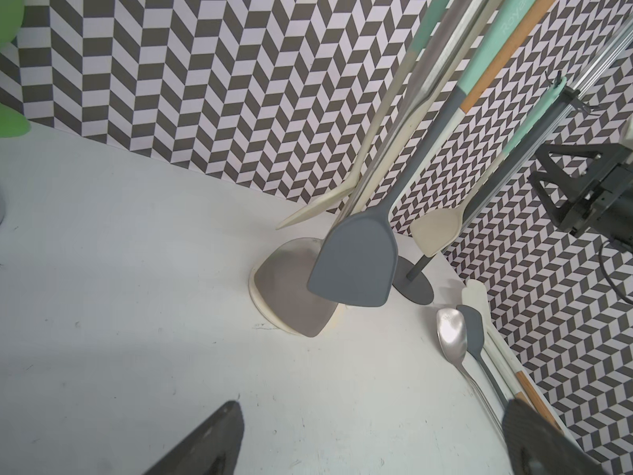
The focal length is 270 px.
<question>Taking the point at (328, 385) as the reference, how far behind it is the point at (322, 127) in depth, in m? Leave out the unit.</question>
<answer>0.198</answer>
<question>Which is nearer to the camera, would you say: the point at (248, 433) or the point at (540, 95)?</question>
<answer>point at (248, 433)</answer>
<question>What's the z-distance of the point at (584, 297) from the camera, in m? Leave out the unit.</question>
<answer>0.519</answer>
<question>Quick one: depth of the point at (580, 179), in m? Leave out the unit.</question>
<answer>0.260</answer>
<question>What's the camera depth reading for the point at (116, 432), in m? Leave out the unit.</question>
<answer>0.215</answer>
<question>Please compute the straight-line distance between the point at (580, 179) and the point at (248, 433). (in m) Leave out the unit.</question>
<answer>0.427</answer>
